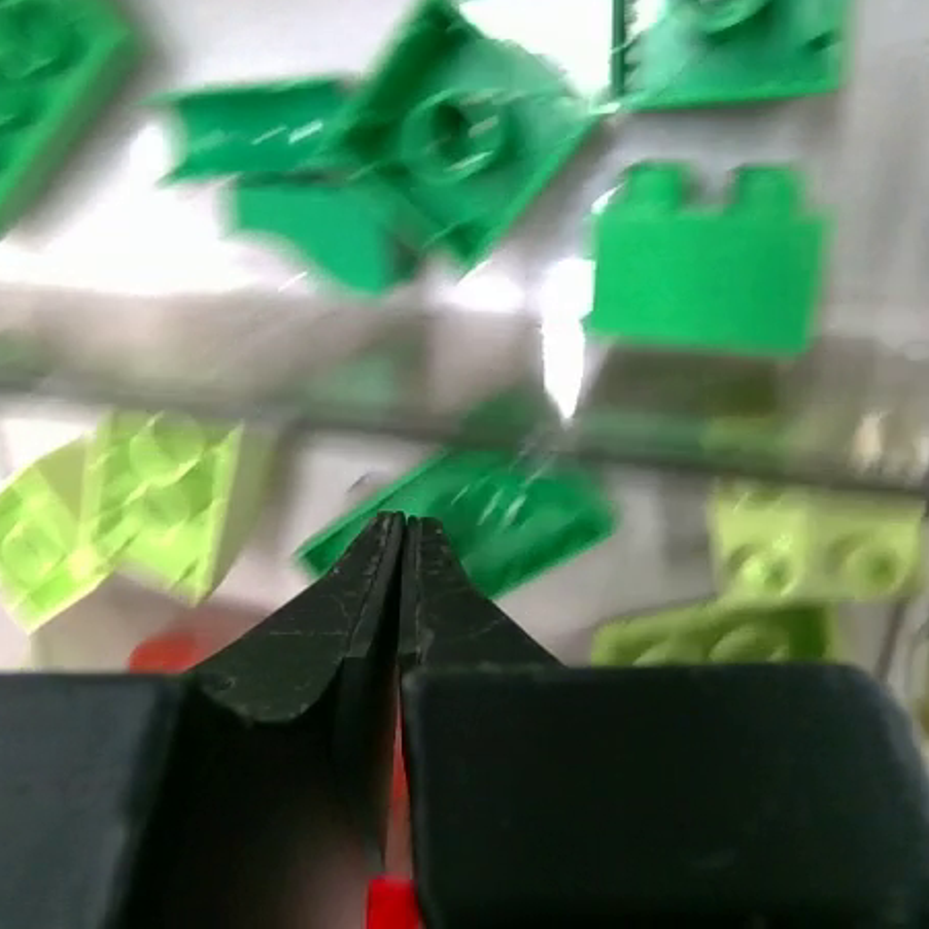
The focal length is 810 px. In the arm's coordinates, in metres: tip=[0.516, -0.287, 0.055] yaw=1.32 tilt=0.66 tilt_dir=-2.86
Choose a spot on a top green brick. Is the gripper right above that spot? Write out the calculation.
Top green brick: pixel (721, 21)
Going straight down, the gripper lands at: (429, 504)
Error right in the image ≈ 0.048 m
Error up in the image ≈ 0.083 m
Image right, in the arm's axes = (cos(yaw), sin(yaw)) = (cos(1.32), sin(1.32)) = (0.248, 0.969)
Image up, in the arm's axes = (-sin(yaw), cos(yaw)) = (-0.969, 0.248)
Move = error right × image right + error up × image up = 0.048 × (0.248, 0.969) + 0.083 × (-0.969, 0.248) = (-0.069, 0.067) m
Target = tip + move = (0.516, -0.287) + (-0.069, 0.067) = (0.447, -0.220) m
Length of the move = √((-0.069)² + 0.067²) = 0.096 m
Lined up (within 0.02 m)? 0.096 ≥ 0.02, so no
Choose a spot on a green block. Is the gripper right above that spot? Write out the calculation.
Green block: pixel (25, 52)
Going straight down, the gripper lands at: (429, 504)
Error right in the image ≈ -0.083 m
Error up in the image ≈ 0.087 m
Image right, in the arm's axes = (cos(yaw), sin(yaw)) = (cos(1.32), sin(1.32)) = (0.248, 0.969)
Image up, in the arm's axes = (-sin(yaw), cos(yaw)) = (-0.969, 0.248)
Move = error right × image right + error up × image up = -0.083 × (0.248, 0.969) + 0.087 × (-0.969, 0.248) = (-0.105, -0.059) m
Target = tip + move = (0.516, -0.287) + (-0.105, -0.059) = (0.411, -0.346) m
Length of the move = √((-0.105)² + (-0.059)²) = 0.120 m
Lined up (within 0.02 m)? 0.120 ≥ 0.02, so no
